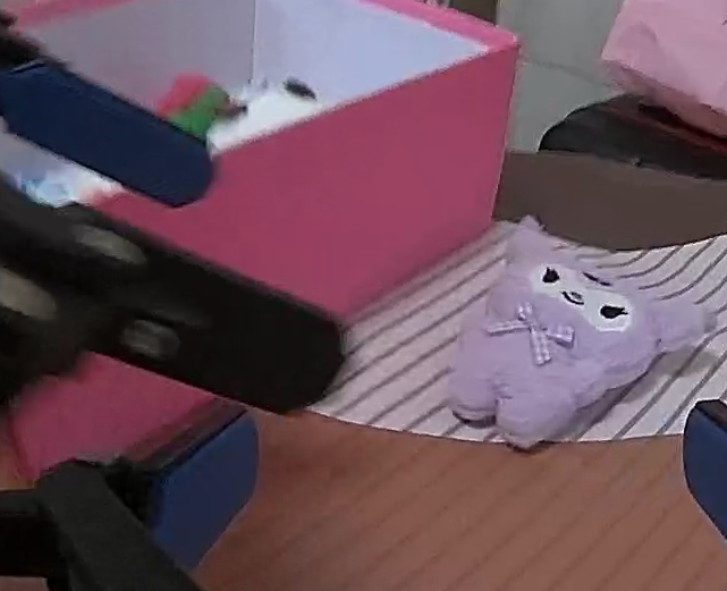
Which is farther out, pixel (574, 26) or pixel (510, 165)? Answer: pixel (574, 26)
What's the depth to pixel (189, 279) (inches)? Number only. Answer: 4.4
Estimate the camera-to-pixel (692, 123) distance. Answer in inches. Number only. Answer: 35.4
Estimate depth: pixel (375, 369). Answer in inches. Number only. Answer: 14.4
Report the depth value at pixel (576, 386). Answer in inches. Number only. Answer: 12.9
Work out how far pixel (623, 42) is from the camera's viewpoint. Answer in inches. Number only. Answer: 35.4
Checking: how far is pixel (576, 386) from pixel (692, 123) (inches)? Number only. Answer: 26.8
